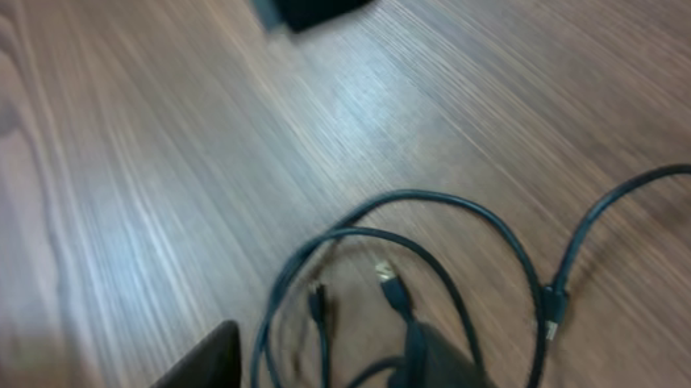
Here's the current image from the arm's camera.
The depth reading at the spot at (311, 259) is 31.5 cm.
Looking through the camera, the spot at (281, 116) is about 35.4 cm away.
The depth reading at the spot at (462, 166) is 30.4 cm.
